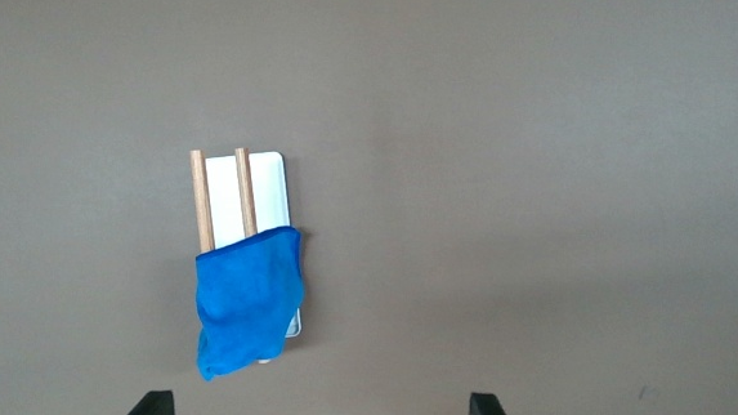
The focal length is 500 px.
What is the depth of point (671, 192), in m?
0.647
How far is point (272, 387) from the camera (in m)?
0.671
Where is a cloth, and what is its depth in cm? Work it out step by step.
Position in the image: (250, 281)
Endpoints: (248, 238), (251, 363)
Size in pixels = √((251 - 248)² + (363 - 238)²) = 125 px
Physical size ≈ 13.7 cm
Distance from the camera = focal length × physical size / size in pixels = 500 × 13.7 / 125 = 54.8 cm
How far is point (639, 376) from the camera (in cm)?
66.5
